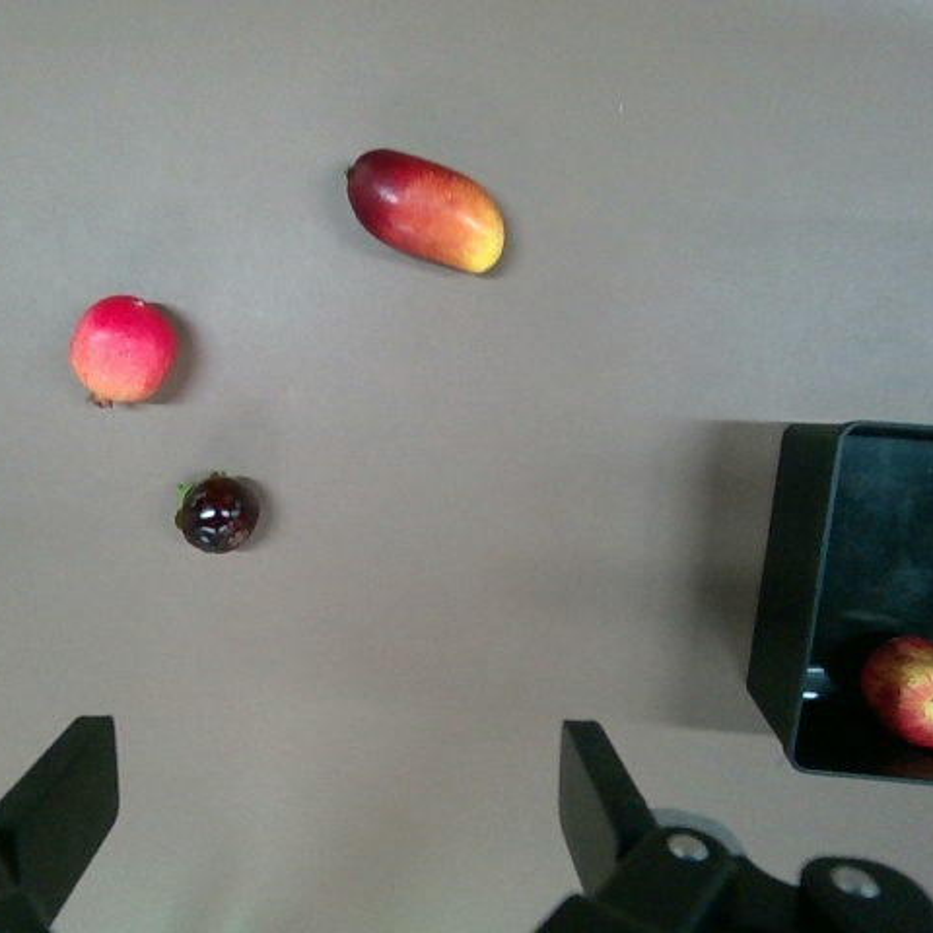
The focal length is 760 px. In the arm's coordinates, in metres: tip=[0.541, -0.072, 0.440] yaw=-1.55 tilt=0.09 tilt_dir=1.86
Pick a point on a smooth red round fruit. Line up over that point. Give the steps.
Smooth red round fruit: at (121, 350)
Where the gripper would land: (419, 490)
Offset right in the picture ≈ -0.210 m
Offset up in the picture ≈ 0.112 m
Picture right, in the arm's axes = (cos(yaw), sin(yaw)) = (cos(-1.55), sin(-1.55)) = (0.021, -1.000)
Picture up, in the arm's axes = (-sin(yaw), cos(yaw)) = (1.000, 0.021)
Move = offset right × picture right + offset up × picture up = -0.210 × (0.021, -1.000) + 0.112 × (1.000, 0.021) = (0.108, 0.212) m
Target = tip + move = (0.541, -0.072) + (0.108, 0.212) = (0.649, 0.140) m
Length of the move = √(0.108² + 0.212²) = 0.238 m
Lined up to begin with (within 0.02 m)? 0.238 ≥ 0.02, so no
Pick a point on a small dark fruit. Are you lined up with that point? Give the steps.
Small dark fruit: at (216, 519)
Where the gripper would land: (419, 490)
Offset right in the picture ≈ -0.152 m
Offset up in the picture ≈ -0.015 m
Picture right, in the arm's axes = (cos(yaw), sin(yaw)) = (cos(-1.55), sin(-1.55)) = (0.021, -1.000)
Picture up, in the arm's axes = (-sin(yaw), cos(yaw)) = (1.000, 0.021)
Move = offset right × picture right + offset up × picture up = -0.152 × (0.021, -1.000) + (-0.015) × (1.000, 0.021) = (-0.018, 0.152) m
Target = tip + move = (0.541, -0.072) + (-0.018, 0.152) = (0.523, 0.080) m
Length of the move = √((-0.018)² + 0.152²) = 0.153 m
Lined up (within 0.02 m)? 0.153 ≥ 0.02, so no
